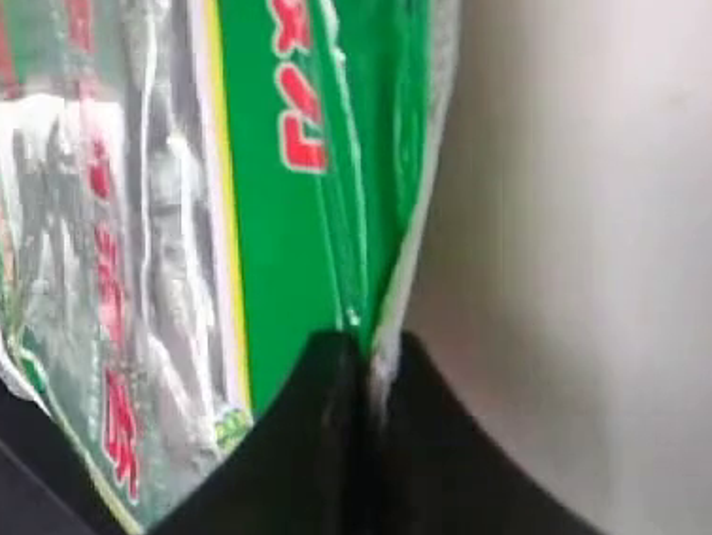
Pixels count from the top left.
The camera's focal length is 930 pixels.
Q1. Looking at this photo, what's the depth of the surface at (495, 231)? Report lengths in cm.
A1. Around 16 centimeters.

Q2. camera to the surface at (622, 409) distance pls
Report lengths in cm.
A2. I'd estimate 15 centimeters.

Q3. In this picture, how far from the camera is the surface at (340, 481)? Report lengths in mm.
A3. 87 millimeters.

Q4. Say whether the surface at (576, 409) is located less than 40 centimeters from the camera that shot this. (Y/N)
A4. Y.

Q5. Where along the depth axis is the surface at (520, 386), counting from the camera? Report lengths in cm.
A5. 17 centimeters.

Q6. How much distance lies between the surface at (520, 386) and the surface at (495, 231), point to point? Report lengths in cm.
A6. ~3 centimeters

